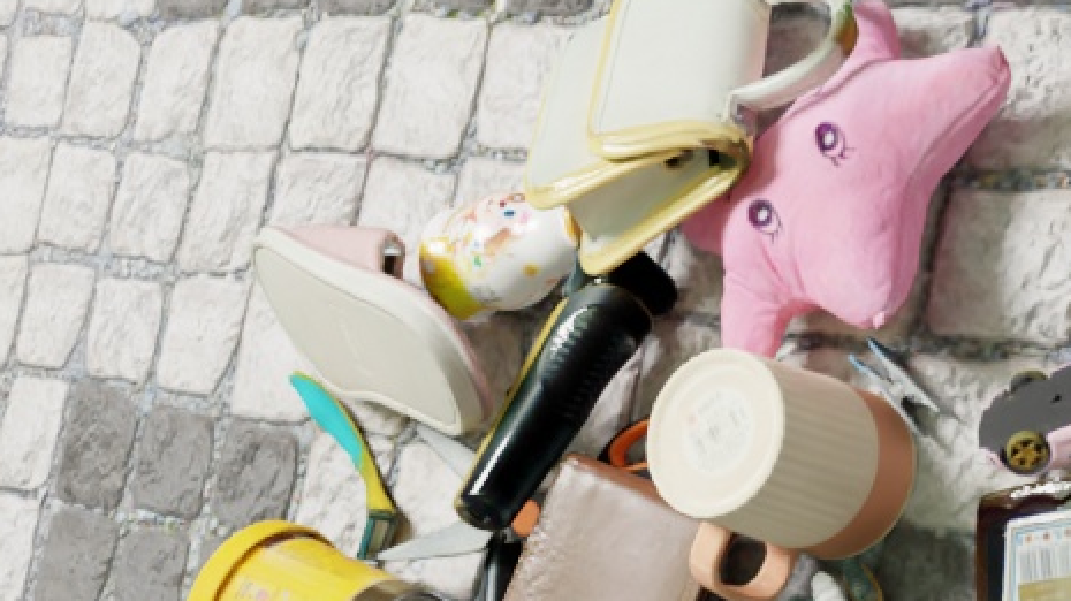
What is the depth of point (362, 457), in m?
1.220
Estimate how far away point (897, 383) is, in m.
0.979
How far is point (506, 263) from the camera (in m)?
1.109
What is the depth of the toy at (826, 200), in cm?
99.1
